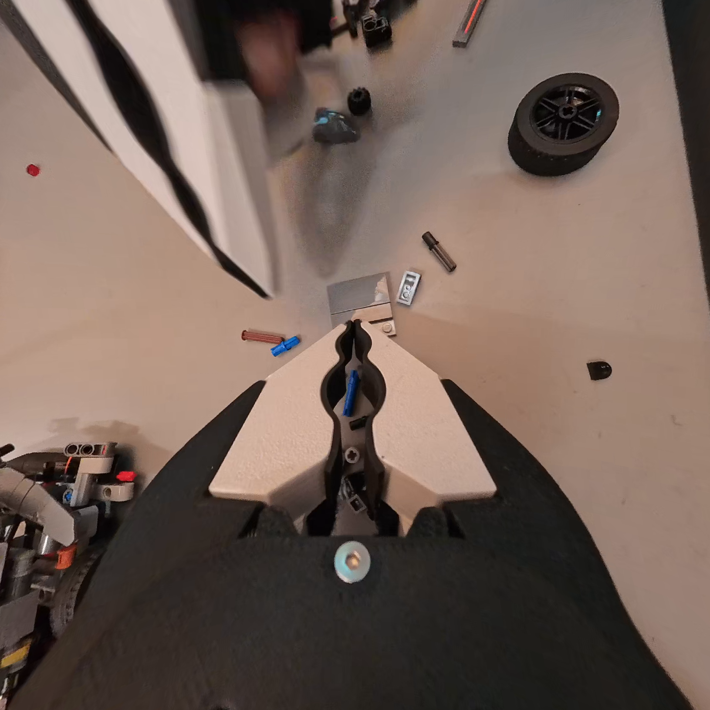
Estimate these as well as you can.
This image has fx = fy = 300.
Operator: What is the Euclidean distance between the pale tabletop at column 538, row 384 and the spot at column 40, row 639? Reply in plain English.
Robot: Between the pale tabletop at column 538, row 384 and the spot at column 40, row 639, the distance is 10.0 in.
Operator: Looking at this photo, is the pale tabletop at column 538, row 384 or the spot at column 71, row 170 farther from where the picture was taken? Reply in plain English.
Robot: Seen from the camera, of the pale tabletop at column 538, row 384 and the spot at column 71, row 170 the further one is the spot at column 71, row 170.
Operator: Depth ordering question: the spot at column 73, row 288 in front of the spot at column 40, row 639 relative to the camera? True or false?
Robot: false
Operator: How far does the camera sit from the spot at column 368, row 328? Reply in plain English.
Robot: The distance between the lens and the spot at column 368, row 328 is 4.8 in.
